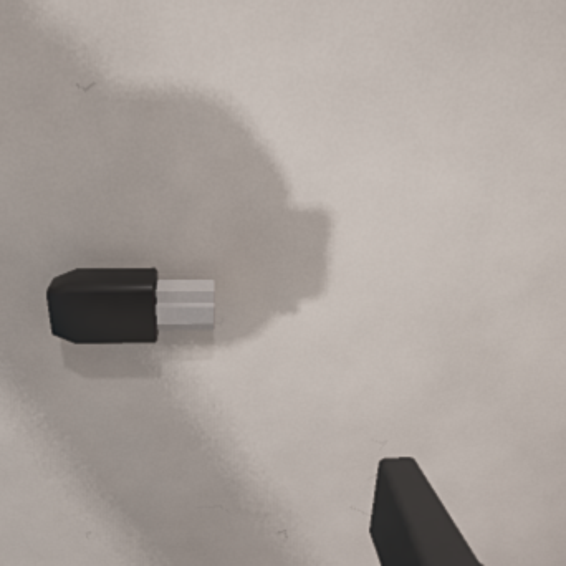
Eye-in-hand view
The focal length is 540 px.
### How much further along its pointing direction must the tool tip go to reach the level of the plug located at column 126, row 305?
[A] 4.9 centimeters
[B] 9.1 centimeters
[A] 4.9 centimeters

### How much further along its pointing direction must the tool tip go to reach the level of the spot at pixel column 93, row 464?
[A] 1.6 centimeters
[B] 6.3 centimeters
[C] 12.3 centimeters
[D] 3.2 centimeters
[B] 6.3 centimeters

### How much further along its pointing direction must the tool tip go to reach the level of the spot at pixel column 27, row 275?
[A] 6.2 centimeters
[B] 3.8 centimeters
[A] 6.2 centimeters

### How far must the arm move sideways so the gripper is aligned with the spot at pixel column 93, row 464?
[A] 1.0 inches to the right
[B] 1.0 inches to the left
[B] 1.0 inches to the left

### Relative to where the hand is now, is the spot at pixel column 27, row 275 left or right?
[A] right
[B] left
[B] left

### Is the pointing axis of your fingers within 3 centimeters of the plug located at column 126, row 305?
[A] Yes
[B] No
[A] Yes

